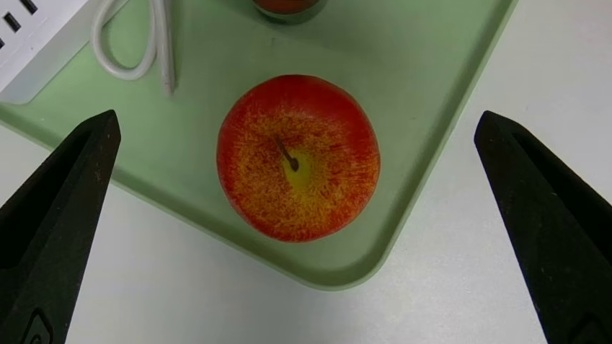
**Question:** Measured against the apple, does the green tray seen at 397,42 sit left or right in the frame?
**Answer:** right

**Question:** Check this for me: is the apple narrower than 0.05 m?
**Answer:** no

**Question:** Relative to where the green tray seen at 397,42 is in the frame, is the apple up or down?
**Answer:** down

